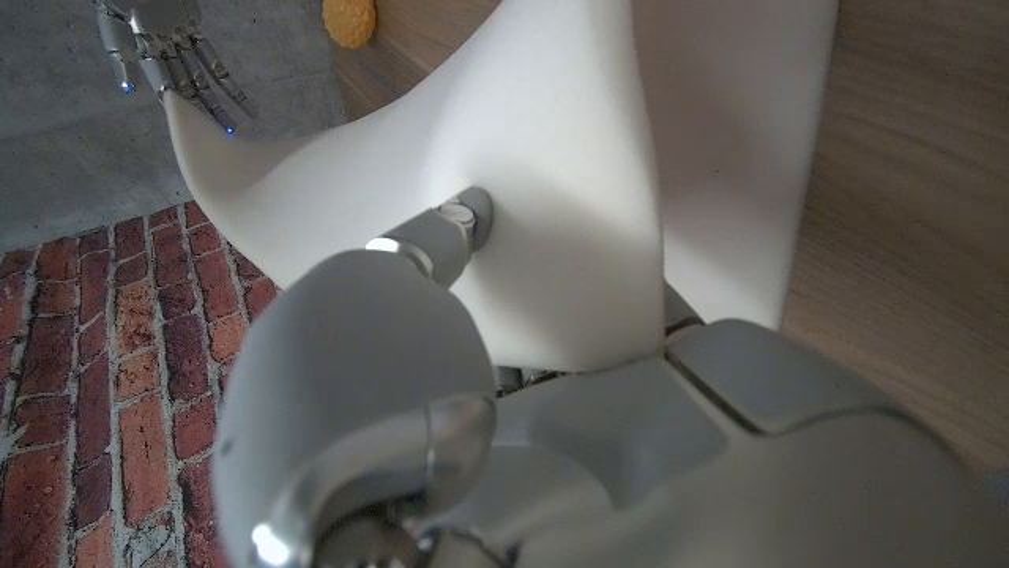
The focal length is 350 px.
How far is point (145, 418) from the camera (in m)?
0.560
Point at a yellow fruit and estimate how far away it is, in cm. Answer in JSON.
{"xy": [358, 26], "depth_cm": 60.5}
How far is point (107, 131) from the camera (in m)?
0.789
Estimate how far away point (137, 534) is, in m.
0.471
